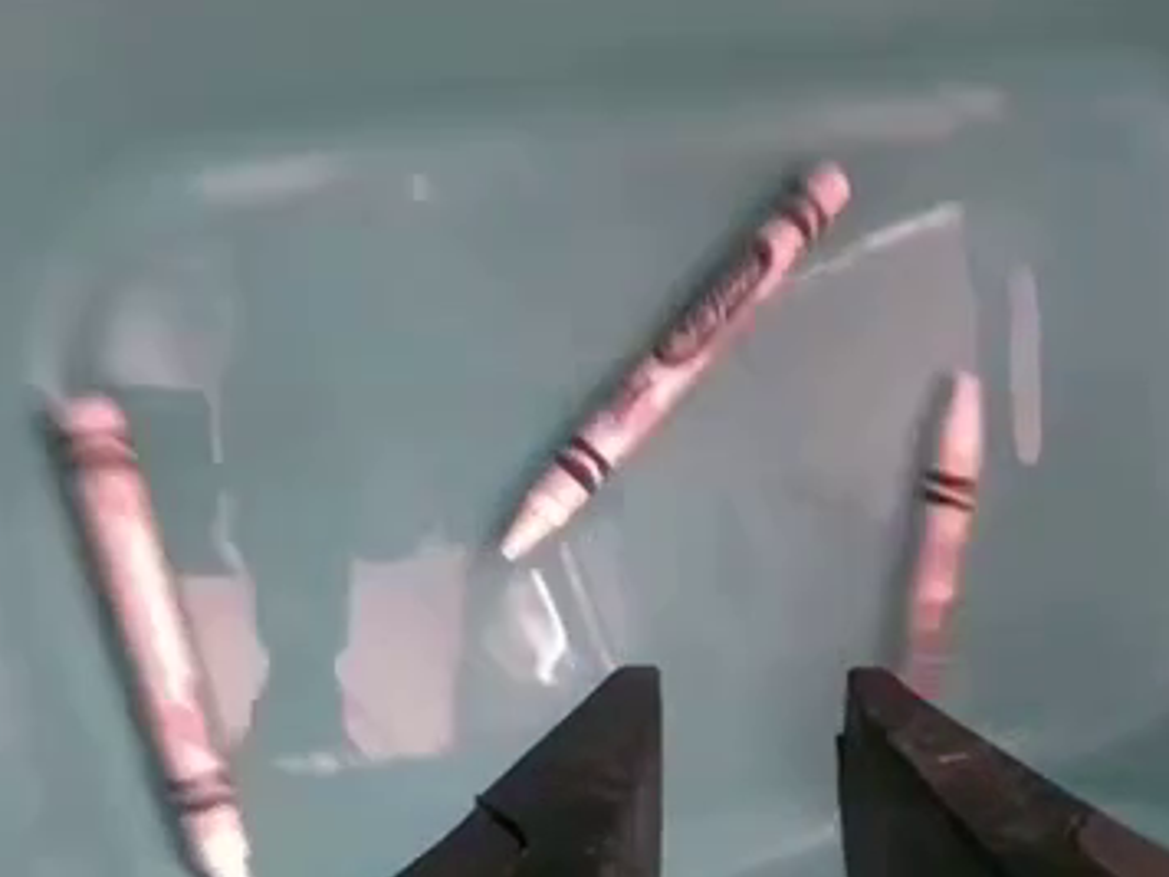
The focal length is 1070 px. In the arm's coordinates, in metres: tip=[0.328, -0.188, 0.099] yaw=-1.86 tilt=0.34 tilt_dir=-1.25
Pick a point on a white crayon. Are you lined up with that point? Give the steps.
White crayon: pixel (747, 280)
Spot straight below the gripper: (576, 567)
Error right in the picture ~ 0.032 m
Error up in the picture ~ 0.053 m
Picture right, in the arm's axes = (cos(yaw), sin(yaw)) = (cos(-1.86), sin(-1.86)) = (-0.285, -0.958)
Picture up, in the arm's axes = (-sin(yaw), cos(yaw)) = (0.958, -0.285)
Move = error right * picture right + error up * picture up = 0.032 * (-0.285, -0.958) + 0.053 * (0.958, -0.285) = (0.042, -0.046) m
Goal = tip + move = (0.328, -0.188) + (0.042, -0.046) = (0.370, -0.234) m
Length of the move = sqrt(0.042**2 + (-0.046)**2) = 0.062 m
Lined up (within 0.02 m)? 0.062 >= 0.02, so no
